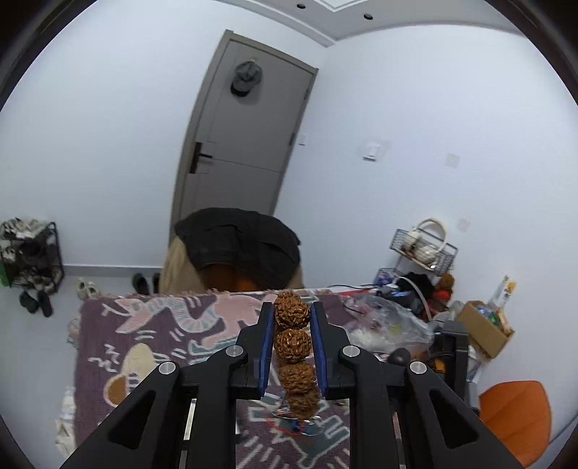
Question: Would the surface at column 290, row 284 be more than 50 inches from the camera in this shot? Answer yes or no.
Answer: no

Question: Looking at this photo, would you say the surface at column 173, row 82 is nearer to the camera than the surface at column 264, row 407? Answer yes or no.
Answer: no

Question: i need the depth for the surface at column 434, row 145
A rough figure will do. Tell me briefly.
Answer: The depth of the surface at column 434, row 145 is 32 inches.

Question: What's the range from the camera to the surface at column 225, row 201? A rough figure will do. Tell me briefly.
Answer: The estimated depth of the surface at column 225, row 201 from the camera is 67 inches.

